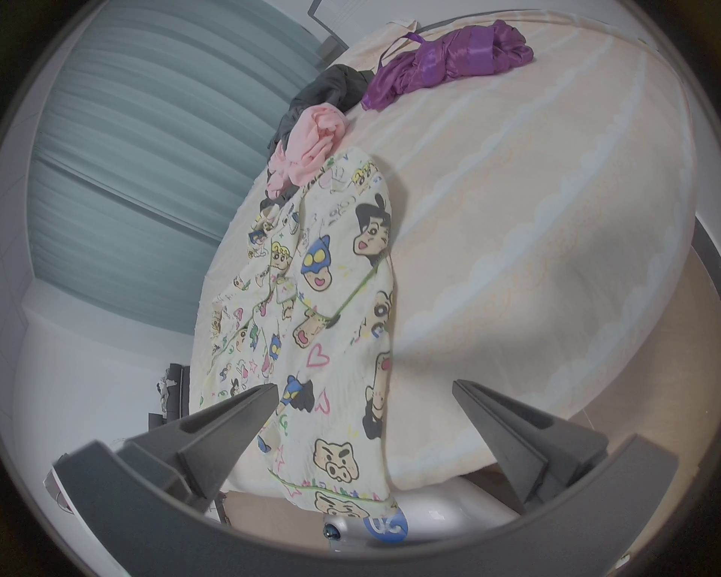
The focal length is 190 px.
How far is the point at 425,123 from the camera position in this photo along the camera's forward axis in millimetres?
185

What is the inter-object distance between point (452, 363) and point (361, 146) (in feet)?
1.047

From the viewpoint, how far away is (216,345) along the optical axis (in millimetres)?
466

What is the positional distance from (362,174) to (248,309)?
308 mm

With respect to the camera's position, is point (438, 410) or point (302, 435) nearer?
point (438, 410)

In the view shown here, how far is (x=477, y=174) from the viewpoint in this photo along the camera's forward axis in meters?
0.127

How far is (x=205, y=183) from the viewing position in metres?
1.134

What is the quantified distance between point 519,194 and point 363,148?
241 mm

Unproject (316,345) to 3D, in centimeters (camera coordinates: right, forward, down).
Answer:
(-3.9, 17.1, 5.1)

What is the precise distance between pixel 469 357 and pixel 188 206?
6.358ft

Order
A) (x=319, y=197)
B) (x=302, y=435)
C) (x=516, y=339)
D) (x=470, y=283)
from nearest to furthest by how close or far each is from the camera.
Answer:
(x=516, y=339)
(x=470, y=283)
(x=302, y=435)
(x=319, y=197)

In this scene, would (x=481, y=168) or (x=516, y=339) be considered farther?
(x=481, y=168)

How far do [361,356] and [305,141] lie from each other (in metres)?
0.376

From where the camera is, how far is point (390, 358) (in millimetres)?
132

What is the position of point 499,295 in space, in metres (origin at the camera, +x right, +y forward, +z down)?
(0.081, 0.098, 0.004)

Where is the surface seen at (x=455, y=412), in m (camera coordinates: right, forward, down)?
(0.056, 0.094, 0.071)

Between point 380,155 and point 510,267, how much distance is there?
21.3cm

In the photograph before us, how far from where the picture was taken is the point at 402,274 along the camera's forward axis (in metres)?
0.149

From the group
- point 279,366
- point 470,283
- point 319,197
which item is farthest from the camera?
point 319,197

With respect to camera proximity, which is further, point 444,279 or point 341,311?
point 341,311

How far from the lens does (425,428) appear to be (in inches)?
3.94

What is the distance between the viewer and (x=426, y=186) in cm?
15.8

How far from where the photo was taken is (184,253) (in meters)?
1.403
